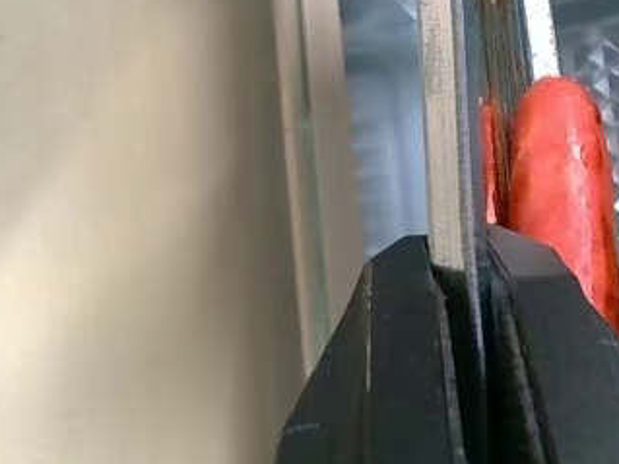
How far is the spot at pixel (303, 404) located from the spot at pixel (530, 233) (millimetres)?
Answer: 54 millimetres.
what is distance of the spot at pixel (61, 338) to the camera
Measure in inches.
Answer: 6.9 inches.
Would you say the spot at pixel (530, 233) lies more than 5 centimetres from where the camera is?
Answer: Yes.
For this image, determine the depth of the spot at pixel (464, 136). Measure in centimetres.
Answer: 7.8 centimetres.
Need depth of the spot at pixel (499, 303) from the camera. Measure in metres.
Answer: 0.073 metres.
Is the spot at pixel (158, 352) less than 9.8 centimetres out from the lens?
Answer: No.
